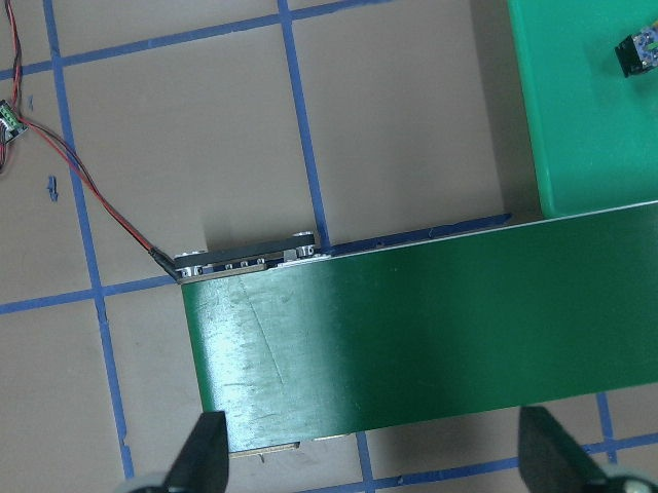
Input: From fingertips to the green tray at 592,117, what's the distance? (in cm)
Output: The green tray at 592,117 is 43.5 cm away.
